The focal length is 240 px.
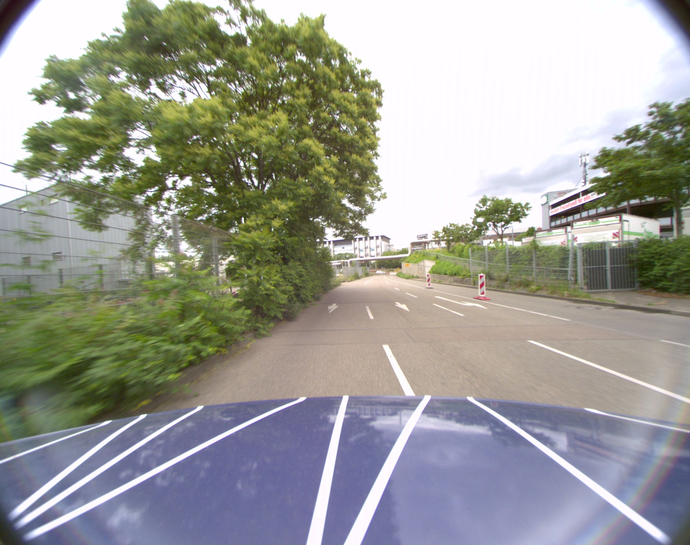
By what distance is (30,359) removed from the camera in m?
2.03

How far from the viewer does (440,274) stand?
28.8 m

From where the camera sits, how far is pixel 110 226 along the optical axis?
3.11m

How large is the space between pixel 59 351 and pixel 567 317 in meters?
11.0

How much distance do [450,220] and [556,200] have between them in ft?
130

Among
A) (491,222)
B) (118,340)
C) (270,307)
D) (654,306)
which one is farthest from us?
(491,222)

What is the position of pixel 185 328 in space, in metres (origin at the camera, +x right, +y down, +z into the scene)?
(-2.56, 0.85, 3.85)

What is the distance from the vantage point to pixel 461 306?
10.0 m

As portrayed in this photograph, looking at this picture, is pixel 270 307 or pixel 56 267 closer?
pixel 56 267

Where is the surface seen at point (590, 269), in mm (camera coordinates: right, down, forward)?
(10948, -242, 10846)

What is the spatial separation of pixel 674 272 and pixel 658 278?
676mm

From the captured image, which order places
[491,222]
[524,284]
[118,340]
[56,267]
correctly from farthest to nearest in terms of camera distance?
[491,222] → [524,284] → [118,340] → [56,267]

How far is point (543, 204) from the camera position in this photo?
7065 centimetres

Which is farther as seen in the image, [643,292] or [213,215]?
[643,292]

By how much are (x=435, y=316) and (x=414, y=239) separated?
217ft

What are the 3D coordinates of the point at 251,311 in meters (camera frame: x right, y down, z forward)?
(-2.76, 1.06, 7.07)

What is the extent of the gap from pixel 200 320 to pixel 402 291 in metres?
14.8

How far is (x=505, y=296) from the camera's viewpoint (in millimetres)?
13071

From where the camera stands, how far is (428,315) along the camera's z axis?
8309 millimetres

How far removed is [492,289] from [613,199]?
25.3ft

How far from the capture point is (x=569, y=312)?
8.41m

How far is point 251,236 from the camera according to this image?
6.99m

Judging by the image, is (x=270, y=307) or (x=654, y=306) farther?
(x=654, y=306)
